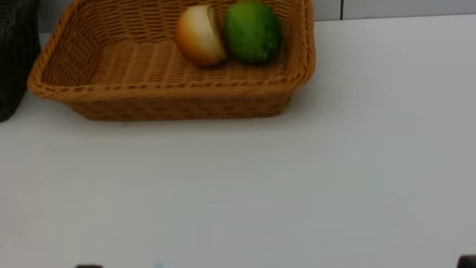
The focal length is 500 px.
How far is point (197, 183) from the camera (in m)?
0.49
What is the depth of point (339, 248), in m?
0.42
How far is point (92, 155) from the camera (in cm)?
52.5
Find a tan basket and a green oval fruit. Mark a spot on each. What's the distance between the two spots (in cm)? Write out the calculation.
Tan basket: pixel (111, 62), depth ≈ 60.9 cm
Green oval fruit: pixel (252, 26), depth ≈ 54.7 cm
Offset in the image plane ≈ 17.5 cm
Depth offset = 60.9 - 54.7 = 6.2 cm
Total distance = √(offset in the image plane² + depth offset²) = √(17.5² + 6.2²) = 18.6 cm
